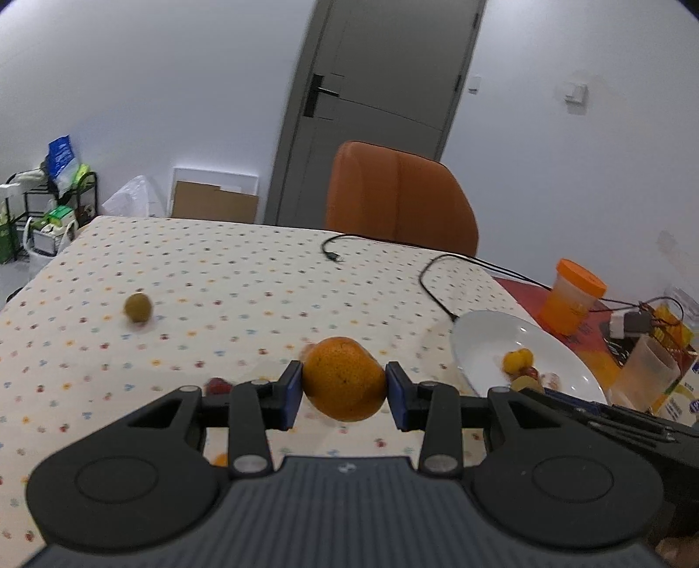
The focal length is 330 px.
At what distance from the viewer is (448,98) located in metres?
1.521

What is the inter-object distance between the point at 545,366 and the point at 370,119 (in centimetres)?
154.9

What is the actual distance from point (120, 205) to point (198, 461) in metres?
1.643

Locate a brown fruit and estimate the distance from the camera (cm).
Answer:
[138,307], 24.9 cm

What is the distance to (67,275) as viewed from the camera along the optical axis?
0.884 feet

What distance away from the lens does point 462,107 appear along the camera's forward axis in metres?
1.502

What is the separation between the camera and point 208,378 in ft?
0.761

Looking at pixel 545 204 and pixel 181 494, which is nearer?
pixel 181 494

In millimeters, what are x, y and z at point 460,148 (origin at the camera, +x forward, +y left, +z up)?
(1530, -600, 762)

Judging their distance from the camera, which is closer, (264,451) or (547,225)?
(264,451)

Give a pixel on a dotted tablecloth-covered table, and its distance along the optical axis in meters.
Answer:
(245,280), 0.363 meters

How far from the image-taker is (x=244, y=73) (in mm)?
1266

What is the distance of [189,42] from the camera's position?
109.3 centimetres

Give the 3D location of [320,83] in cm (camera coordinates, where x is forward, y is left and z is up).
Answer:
(136.9, 12.8, 103.5)

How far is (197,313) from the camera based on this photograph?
29.2 cm

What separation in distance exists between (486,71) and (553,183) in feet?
2.670

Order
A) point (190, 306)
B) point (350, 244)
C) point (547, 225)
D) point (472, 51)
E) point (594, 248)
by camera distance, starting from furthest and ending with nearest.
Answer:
point (472, 51) → point (547, 225) → point (594, 248) → point (350, 244) → point (190, 306)

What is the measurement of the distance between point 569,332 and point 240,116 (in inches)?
62.96

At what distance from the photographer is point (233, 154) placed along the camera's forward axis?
1.474m
